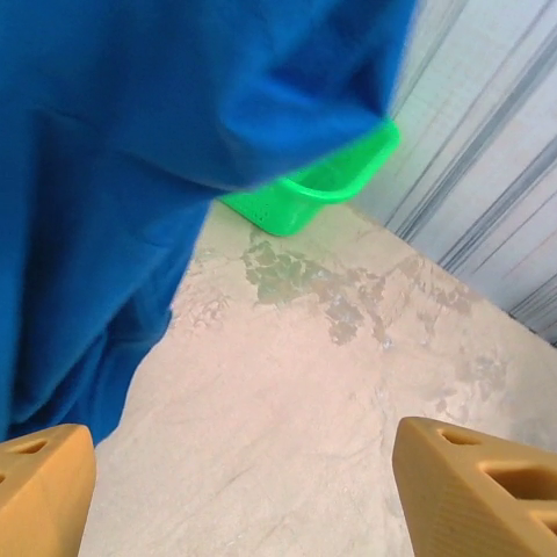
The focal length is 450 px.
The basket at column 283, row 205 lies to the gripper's right.
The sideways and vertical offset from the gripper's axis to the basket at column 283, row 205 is 0.045 metres right and 0.071 metres down.
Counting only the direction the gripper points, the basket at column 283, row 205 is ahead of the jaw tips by 0.389 metres.
